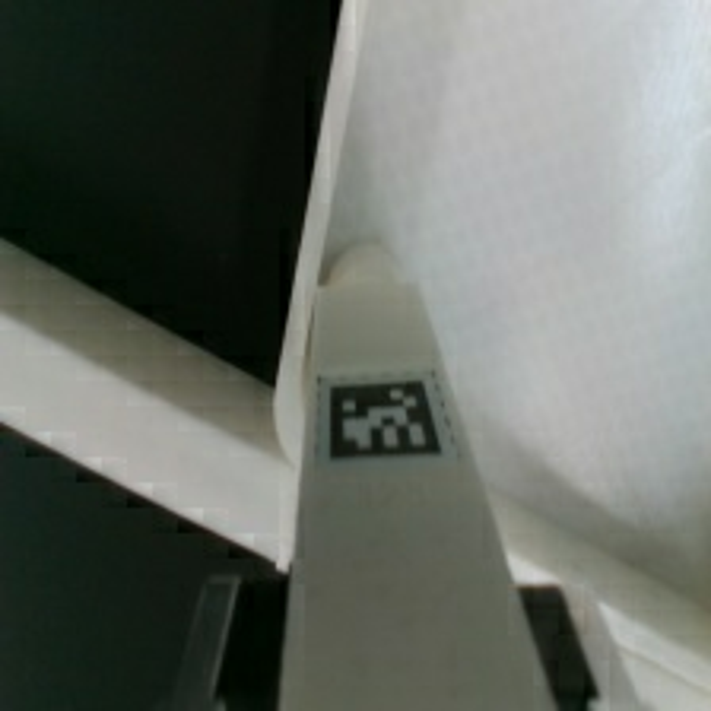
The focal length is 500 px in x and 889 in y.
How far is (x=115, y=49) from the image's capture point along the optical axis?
6.30 inches

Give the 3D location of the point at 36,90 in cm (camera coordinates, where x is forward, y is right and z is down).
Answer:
(16.2, -10.5, -4.7)

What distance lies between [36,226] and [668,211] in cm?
21.4

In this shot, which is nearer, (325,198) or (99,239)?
(325,198)

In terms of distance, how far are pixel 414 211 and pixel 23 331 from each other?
0.404 feet

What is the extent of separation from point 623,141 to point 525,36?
3.9cm

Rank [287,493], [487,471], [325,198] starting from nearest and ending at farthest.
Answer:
[325,198] → [287,493] → [487,471]

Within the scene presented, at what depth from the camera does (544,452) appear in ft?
0.609

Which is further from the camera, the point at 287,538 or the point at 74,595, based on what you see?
the point at 74,595

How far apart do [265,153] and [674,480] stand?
16.4 centimetres

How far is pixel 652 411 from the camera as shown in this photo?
18.4 centimetres

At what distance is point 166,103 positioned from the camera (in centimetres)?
16.3

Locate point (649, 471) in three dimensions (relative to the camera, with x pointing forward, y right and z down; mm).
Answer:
(188, 108, 26)

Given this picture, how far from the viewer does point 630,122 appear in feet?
0.541

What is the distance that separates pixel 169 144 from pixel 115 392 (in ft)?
0.159

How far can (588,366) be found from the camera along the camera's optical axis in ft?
0.591

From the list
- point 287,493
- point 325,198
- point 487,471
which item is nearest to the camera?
point 325,198

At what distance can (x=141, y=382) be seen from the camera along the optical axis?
157 millimetres

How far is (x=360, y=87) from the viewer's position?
6.36 inches

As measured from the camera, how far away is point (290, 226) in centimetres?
17.1

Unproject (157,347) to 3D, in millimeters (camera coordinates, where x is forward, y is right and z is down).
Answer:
(169, -68, 0)

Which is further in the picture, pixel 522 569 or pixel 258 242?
pixel 258 242

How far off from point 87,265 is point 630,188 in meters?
0.184
